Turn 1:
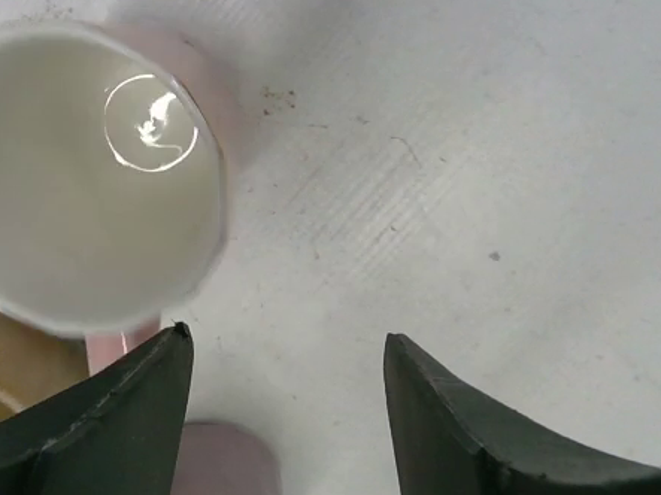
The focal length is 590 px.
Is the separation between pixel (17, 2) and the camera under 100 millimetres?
No
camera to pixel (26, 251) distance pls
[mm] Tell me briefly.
Its depth is about 169 millimetres.
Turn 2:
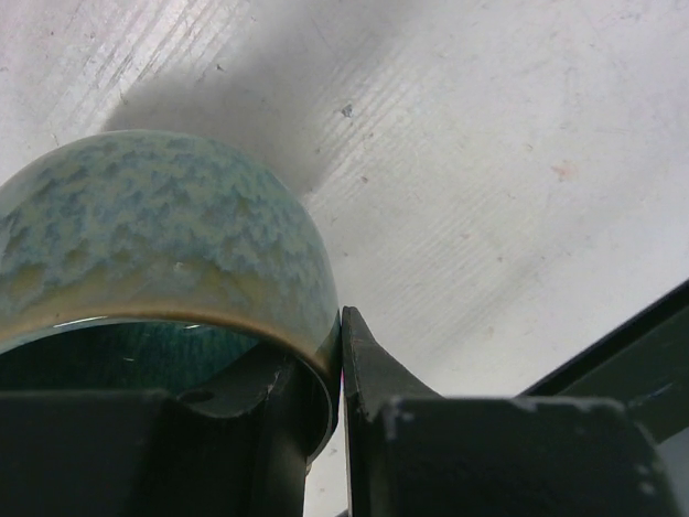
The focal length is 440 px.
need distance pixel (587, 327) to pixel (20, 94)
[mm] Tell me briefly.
approx 311 millimetres
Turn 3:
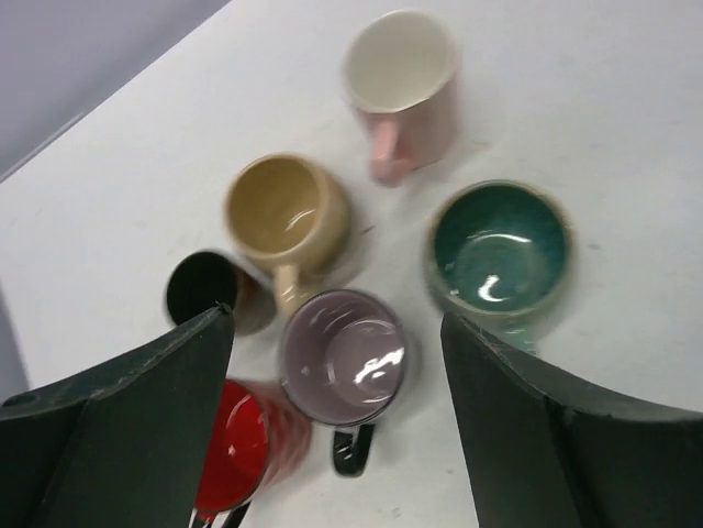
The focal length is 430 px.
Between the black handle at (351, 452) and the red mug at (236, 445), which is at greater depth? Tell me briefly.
The red mug is the more distant one.
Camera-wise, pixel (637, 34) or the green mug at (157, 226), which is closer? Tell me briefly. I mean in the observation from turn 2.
The green mug at (157, 226) is in front.
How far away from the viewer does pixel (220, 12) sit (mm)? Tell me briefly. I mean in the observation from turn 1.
Roughly 237 millimetres from the viewpoint.
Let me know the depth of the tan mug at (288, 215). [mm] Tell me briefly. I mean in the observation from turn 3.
Depth: 396 millimetres.
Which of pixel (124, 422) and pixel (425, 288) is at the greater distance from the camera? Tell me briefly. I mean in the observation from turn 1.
That's pixel (425, 288).
